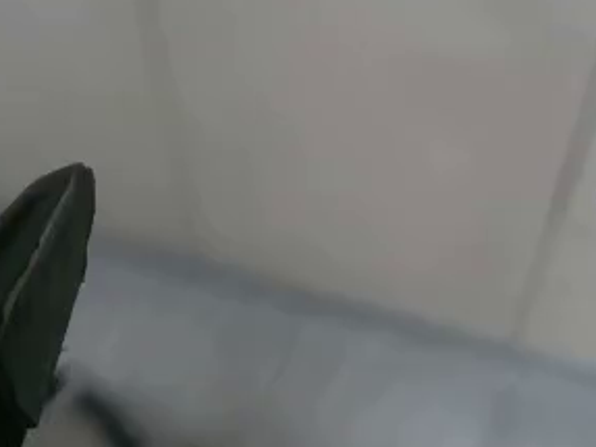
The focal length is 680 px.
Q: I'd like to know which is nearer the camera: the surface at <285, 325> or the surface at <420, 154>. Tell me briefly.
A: The surface at <420, 154>, it seems.
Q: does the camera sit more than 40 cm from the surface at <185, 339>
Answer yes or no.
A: Yes.
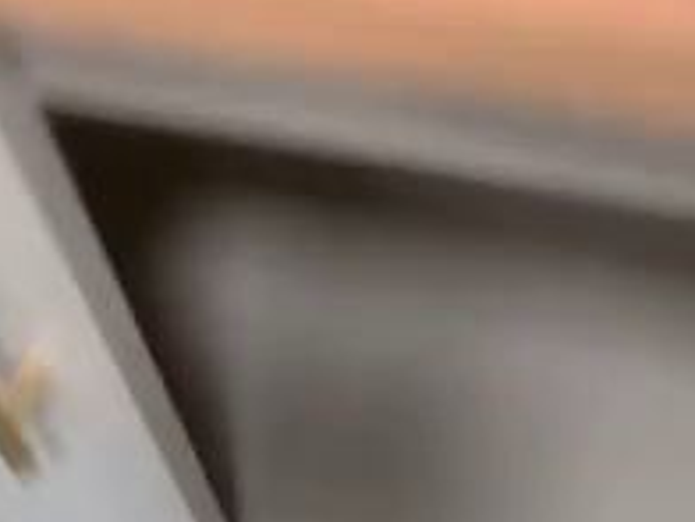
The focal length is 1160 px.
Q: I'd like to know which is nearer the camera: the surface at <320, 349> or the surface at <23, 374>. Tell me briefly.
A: The surface at <23, 374>, it seems.
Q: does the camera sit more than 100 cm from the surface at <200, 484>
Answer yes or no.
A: No.
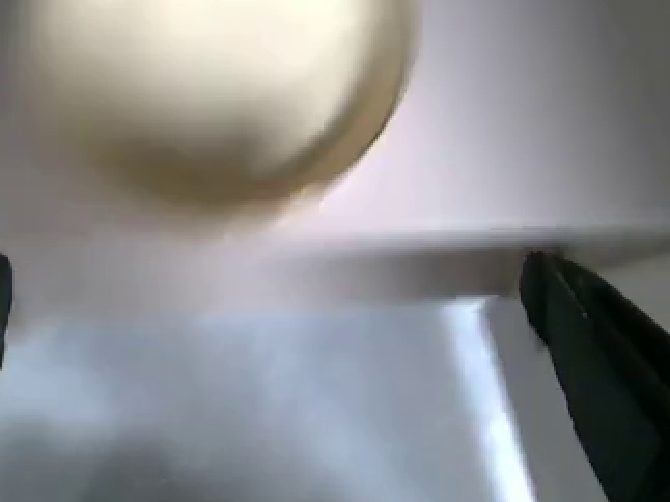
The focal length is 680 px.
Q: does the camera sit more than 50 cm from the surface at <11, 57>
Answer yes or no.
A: No.
